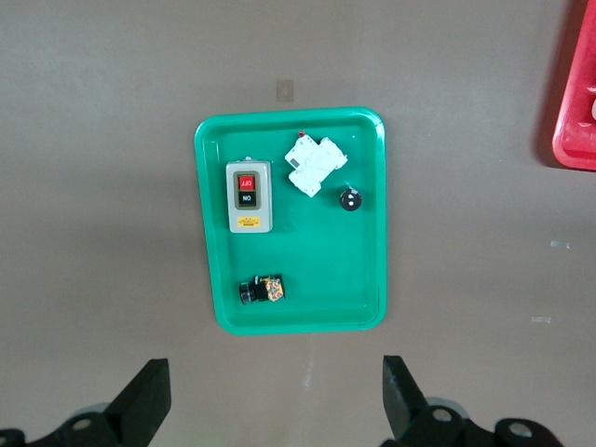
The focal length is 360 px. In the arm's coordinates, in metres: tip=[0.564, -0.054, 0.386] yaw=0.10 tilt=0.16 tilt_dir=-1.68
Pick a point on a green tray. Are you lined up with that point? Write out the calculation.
Green tray: pixel (317, 270)
Where the gripper would land: (302, 205)
Error right in the image ≈ 0.021 m
Error up in the image ≈ -0.102 m
Image right, in the arm's axes = (cos(yaw), sin(yaw)) = (cos(0.10), sin(0.10)) = (0.995, 0.100)
Image up, in the arm's axes = (-sin(yaw), cos(yaw)) = (-0.100, 0.995)
Move = error right × image right + error up × image up = 0.021 × (0.995, 0.100) + (-0.102) × (-0.100, 0.995) = (0.031, -0.099) m
Target = tip + move = (0.564, -0.054) + (0.031, -0.099) = (0.595, -0.153) m
Distance to move = √(0.031² + (-0.099)²) = 0.104 m
Lined up (within 0.02 m)? 0.104 ≥ 0.02, so no
